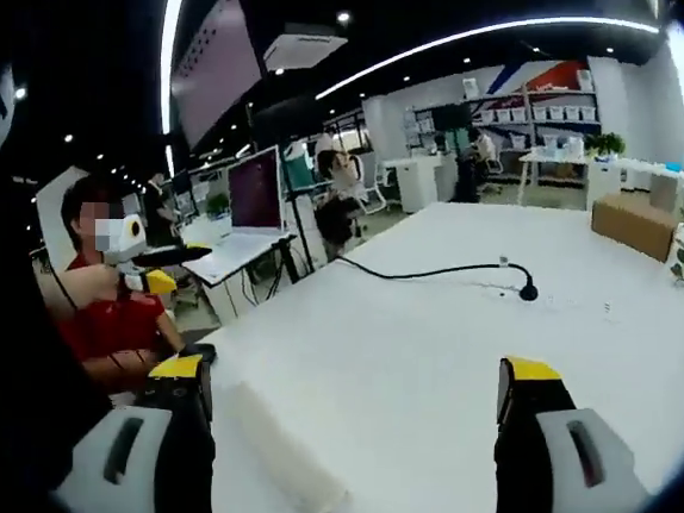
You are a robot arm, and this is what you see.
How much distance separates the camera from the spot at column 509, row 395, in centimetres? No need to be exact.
The spot at column 509, row 395 sits about 7 cm away.
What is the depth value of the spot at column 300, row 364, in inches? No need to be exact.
Around 15 in.
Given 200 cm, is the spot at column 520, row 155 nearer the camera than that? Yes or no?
no
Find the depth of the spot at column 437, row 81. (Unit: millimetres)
About 4905 mm from the camera.
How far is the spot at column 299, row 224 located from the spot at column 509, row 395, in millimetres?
Estimated: 2048 mm.
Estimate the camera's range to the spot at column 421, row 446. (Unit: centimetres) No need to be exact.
Its depth is about 21 cm.
